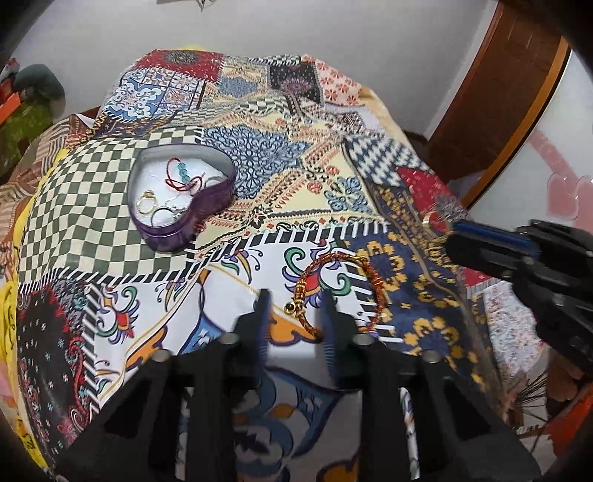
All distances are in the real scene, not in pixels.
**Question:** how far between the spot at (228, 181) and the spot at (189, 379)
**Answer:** Best guess: 0.155 m.

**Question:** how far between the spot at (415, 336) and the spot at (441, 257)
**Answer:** Best guess: 0.101 m.

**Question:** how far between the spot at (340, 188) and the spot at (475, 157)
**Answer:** Best guess: 1.818 m.

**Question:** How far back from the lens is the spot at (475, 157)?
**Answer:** About 1.284 m.

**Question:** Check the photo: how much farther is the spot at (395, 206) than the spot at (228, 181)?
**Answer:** Looks like 0.057 m.

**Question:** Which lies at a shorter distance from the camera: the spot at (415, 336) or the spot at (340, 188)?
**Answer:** The spot at (415, 336) is in front.

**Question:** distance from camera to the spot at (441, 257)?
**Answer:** About 0.183 m.

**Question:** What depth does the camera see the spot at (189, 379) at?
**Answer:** It's roughly 0.062 m from the lens.

